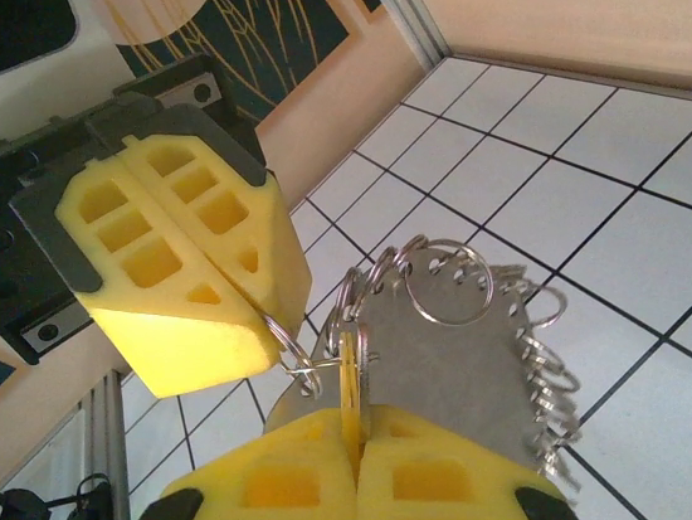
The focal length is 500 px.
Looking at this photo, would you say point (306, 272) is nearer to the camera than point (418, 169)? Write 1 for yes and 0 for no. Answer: 1
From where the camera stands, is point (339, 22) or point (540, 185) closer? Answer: The closer one is point (540, 185).
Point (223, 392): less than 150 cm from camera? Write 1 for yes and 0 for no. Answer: 1
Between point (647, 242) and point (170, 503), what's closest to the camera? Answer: It's point (170, 503).
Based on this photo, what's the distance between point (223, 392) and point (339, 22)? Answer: Looks like 53.6 cm.
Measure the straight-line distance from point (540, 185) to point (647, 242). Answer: Best guess: 12.4 cm.
